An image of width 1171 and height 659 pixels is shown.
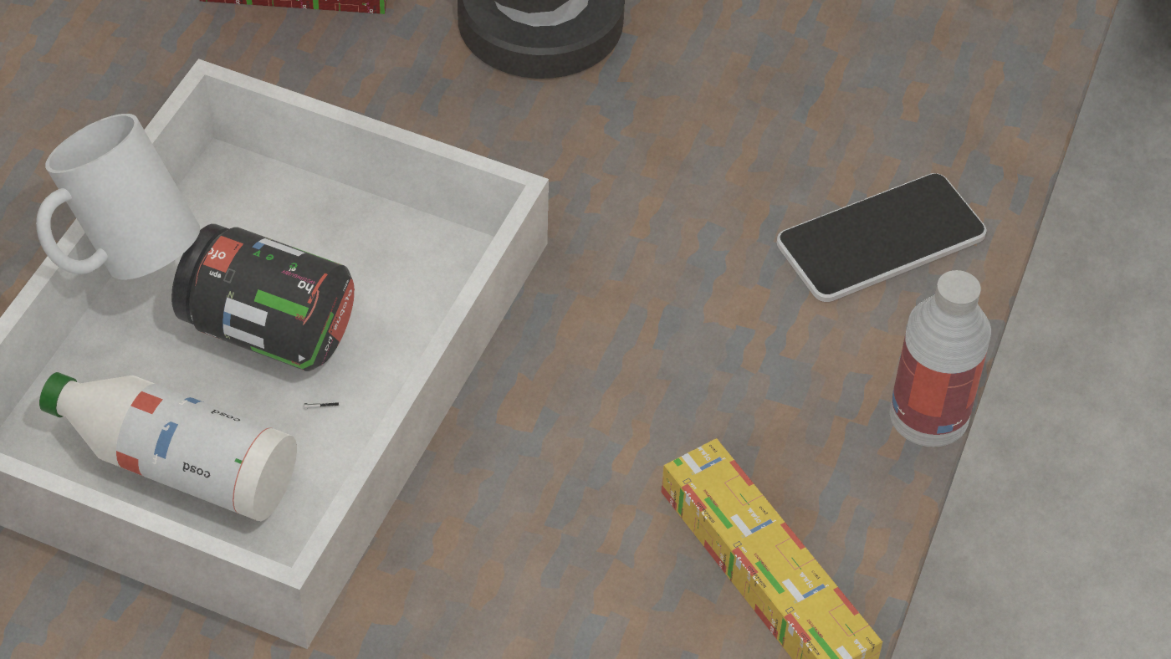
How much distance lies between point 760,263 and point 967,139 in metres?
0.221

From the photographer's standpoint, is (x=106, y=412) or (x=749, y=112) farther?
(x=749, y=112)

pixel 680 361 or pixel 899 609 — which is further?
pixel 680 361

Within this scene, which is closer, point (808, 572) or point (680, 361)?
point (808, 572)

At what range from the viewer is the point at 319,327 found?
172.7cm

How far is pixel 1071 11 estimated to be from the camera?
2.036 meters

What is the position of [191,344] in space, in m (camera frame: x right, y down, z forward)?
(-0.294, 0.011, 1.783)

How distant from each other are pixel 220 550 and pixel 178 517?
0.368 feet

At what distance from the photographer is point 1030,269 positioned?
9.012 feet

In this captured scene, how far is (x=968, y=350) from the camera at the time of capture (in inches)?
65.55

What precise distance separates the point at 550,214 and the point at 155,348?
32.6cm

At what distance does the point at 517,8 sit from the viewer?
192.3 cm

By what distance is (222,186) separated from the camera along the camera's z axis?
74.10 inches

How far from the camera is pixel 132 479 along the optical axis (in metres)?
1.705

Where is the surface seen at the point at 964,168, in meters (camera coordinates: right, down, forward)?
(0.305, -0.129, 1.919)

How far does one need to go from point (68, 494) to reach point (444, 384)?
0.281 metres

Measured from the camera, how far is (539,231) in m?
1.825

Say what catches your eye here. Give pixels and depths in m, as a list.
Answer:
- phone (881, 237): 1.861 m
- bottle (177, 441): 1.655 m
